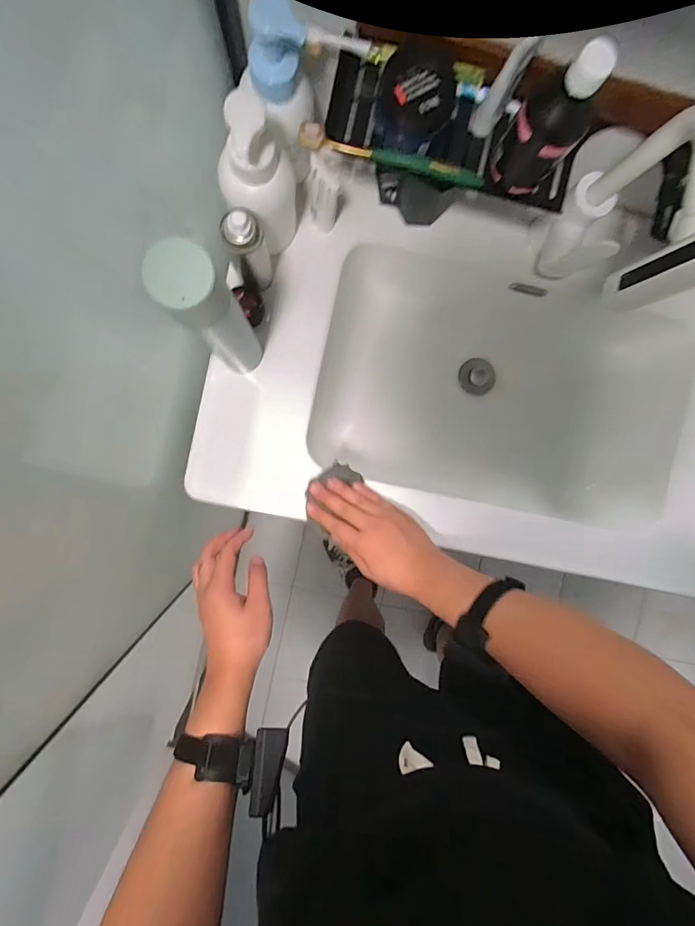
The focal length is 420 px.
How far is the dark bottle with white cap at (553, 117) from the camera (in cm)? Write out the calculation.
Opposite edges: (617, 50), (491, 186)
Real size across the line of sight ~ 16.1 cm
Apparent size = sqrt((617 - 491)**2 + (186 - 50)**2) = 185 px
Distance from the camera = focal length * real size / apparent size = 420 * 16.1 / 185 = 36.6 cm
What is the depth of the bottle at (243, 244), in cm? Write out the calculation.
Opposite edges: (228, 210), (271, 283)
Real size across the line of sight ~ 9.4 cm
Apparent size = sqrt((271 - 228)**2 + (283 - 210)**2) = 85 px
Distance from the camera = focal length * real size / apparent size = 420 * 9.4 / 85 = 46.4 cm
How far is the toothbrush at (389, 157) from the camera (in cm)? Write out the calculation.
Opposite edges: (300, 133), (483, 180)
Real size across the line of sight ~ 18.5 cm
Apparent size = sqrt((483 - 300)**2 + (180 - 133)**2) = 189 px
Distance from the camera = focal length * real size / apparent size = 420 * 18.5 / 189 = 41.1 cm
